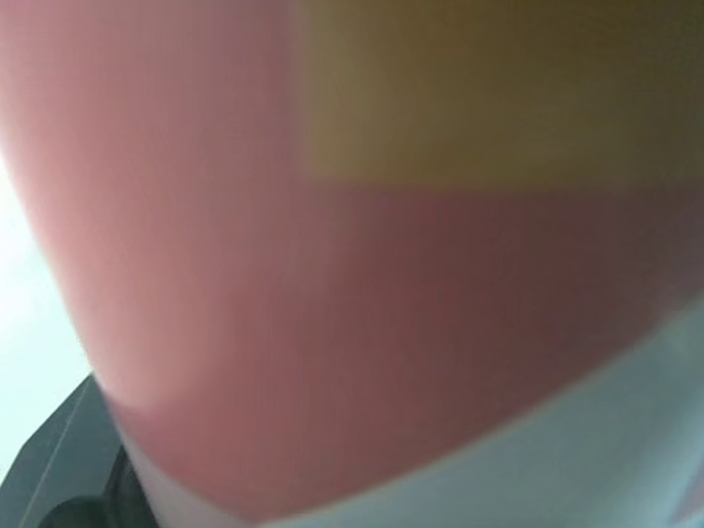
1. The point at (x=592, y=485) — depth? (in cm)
5.8 cm
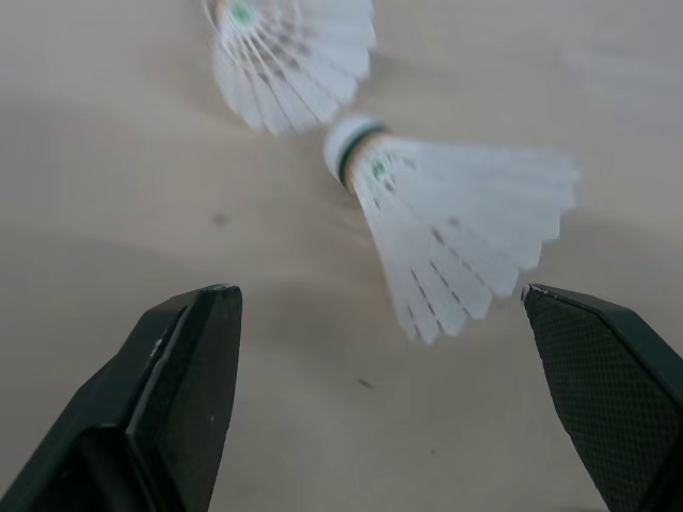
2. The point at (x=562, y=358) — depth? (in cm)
8.5 cm
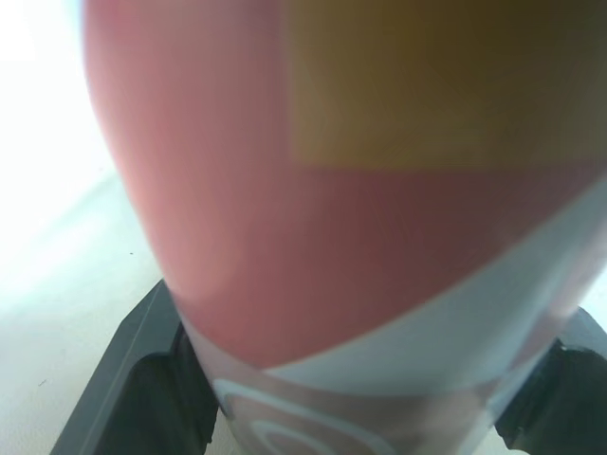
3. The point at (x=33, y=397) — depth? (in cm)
8.9 cm
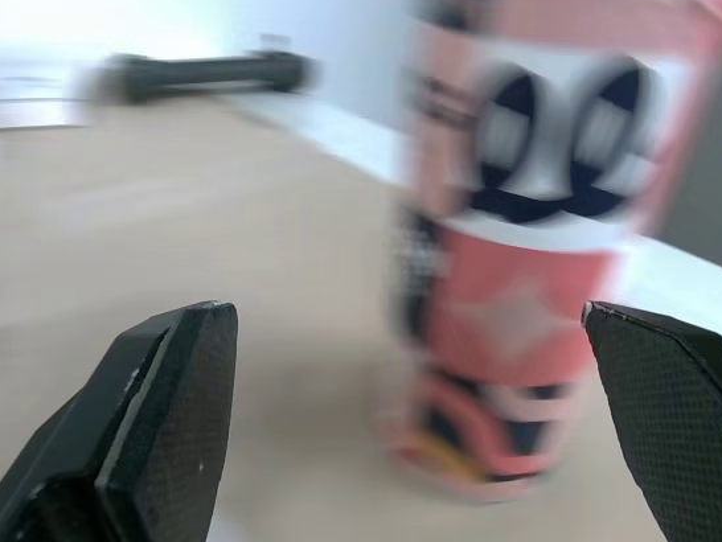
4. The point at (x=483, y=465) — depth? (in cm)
13.8 cm
